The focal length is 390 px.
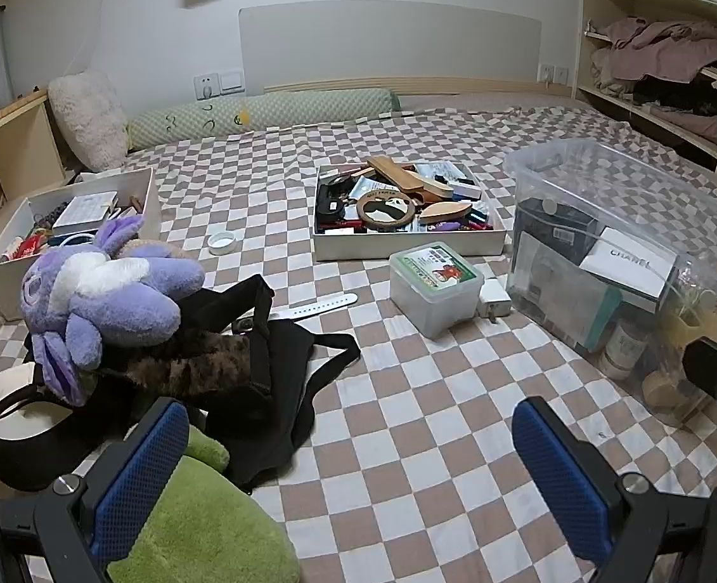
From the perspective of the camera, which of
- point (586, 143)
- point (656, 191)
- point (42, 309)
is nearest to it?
point (42, 309)

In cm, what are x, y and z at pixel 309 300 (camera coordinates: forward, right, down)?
(53.9, -6.9, 1.2)

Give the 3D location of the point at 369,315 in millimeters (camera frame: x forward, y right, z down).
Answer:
(509, 14, 32)

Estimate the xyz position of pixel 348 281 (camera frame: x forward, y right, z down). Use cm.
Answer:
(56.6, -1.4, -1.4)

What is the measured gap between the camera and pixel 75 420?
1.093 feet

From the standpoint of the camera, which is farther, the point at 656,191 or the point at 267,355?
the point at 656,191

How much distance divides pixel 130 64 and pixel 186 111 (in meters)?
0.299

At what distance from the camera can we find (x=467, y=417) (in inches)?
15.03

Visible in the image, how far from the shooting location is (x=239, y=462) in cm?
33.1

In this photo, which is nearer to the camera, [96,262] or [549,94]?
[96,262]

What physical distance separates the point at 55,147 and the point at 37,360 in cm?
85.4

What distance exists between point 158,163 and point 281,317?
740 millimetres

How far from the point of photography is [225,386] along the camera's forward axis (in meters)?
0.338

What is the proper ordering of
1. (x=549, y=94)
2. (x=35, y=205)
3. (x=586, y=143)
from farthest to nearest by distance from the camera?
(x=549, y=94)
(x=35, y=205)
(x=586, y=143)

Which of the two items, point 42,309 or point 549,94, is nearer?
point 42,309

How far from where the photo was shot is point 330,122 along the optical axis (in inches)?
43.10

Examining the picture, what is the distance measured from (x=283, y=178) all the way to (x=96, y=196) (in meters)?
0.411

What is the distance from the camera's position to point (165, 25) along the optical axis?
0.931m

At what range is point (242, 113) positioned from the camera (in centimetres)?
109.4

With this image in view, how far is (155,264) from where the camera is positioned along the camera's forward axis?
14.56 inches

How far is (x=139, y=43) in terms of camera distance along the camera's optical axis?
3.085 feet

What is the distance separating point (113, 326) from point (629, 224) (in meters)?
0.490

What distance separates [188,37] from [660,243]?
52.84 inches
